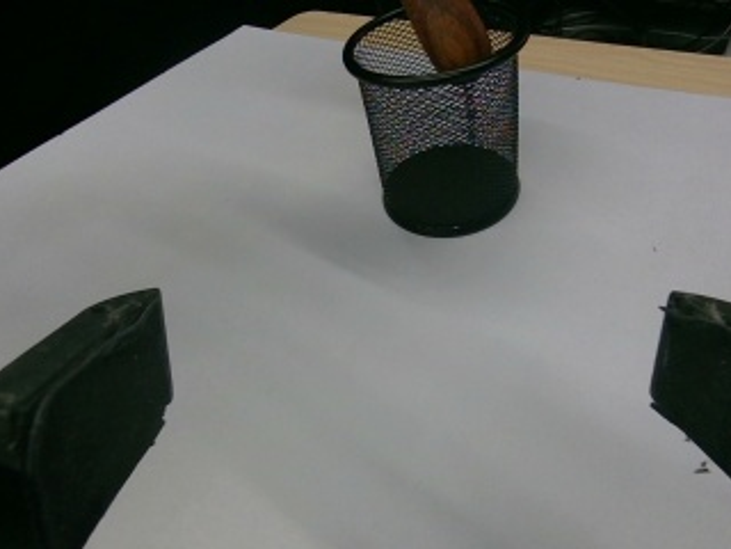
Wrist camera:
camera-to-pixel (505, 435) distance ... 199mm
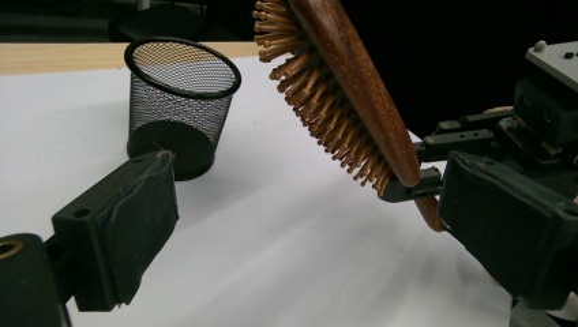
camera-to-pixel (206, 270) distance ... 226mm
